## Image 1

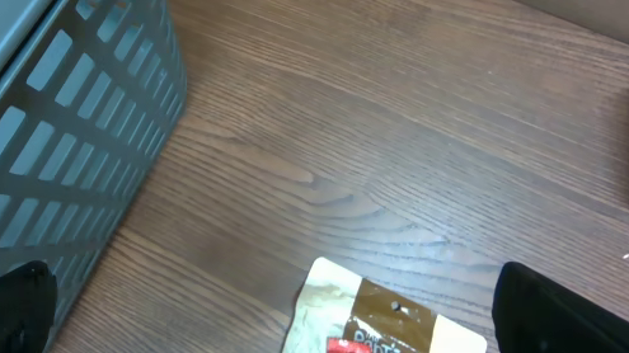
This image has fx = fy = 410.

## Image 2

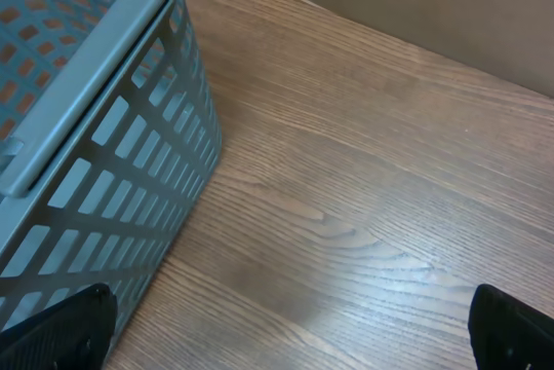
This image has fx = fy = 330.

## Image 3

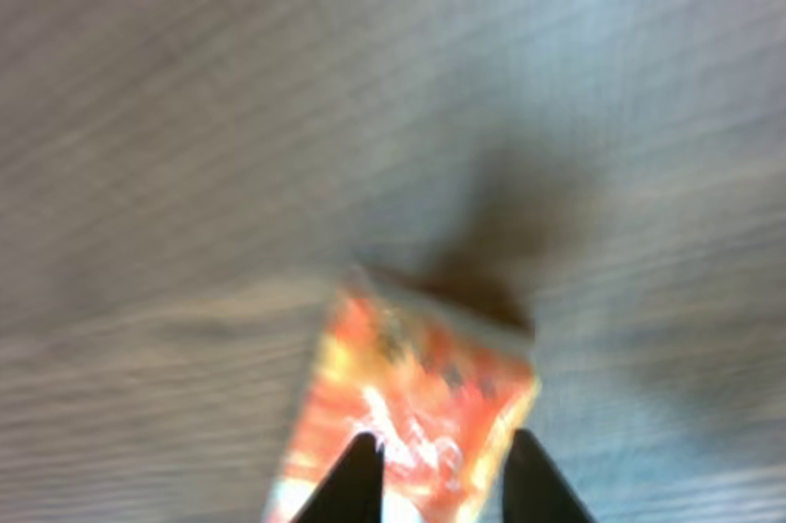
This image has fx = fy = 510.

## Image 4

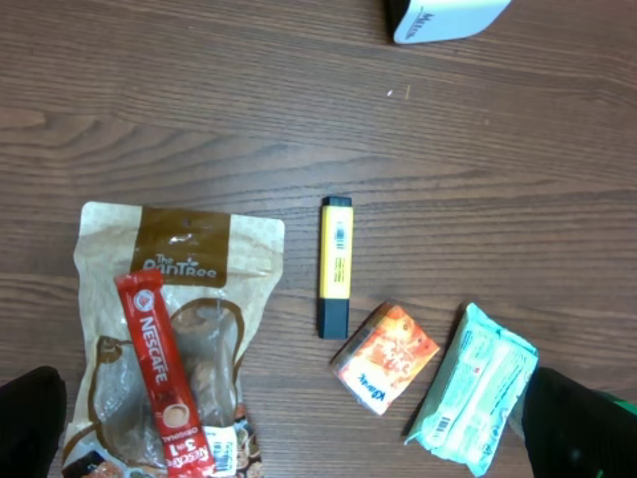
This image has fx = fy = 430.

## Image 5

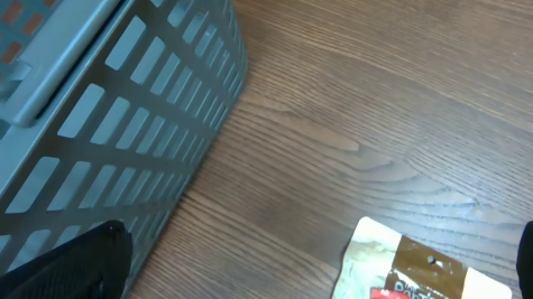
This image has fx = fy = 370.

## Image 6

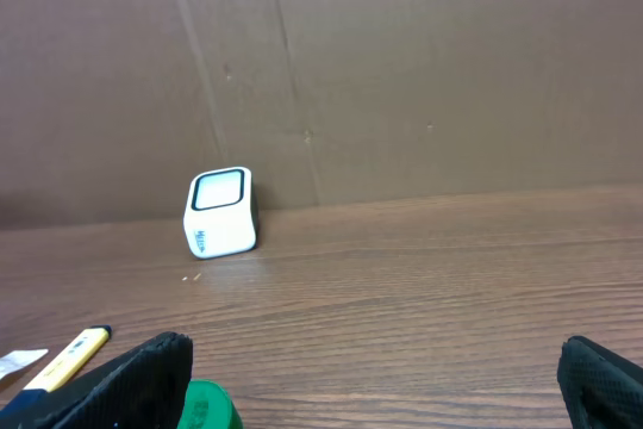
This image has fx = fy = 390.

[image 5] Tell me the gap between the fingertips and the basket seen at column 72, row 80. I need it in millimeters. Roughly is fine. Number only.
117

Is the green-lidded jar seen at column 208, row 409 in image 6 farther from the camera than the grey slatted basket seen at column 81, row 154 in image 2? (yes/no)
Yes

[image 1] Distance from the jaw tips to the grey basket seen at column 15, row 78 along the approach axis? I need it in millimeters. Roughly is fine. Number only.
82

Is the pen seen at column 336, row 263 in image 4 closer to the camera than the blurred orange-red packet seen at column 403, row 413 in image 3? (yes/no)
No

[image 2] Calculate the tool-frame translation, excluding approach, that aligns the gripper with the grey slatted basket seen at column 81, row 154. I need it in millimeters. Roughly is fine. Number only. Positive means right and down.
(-92, -20)

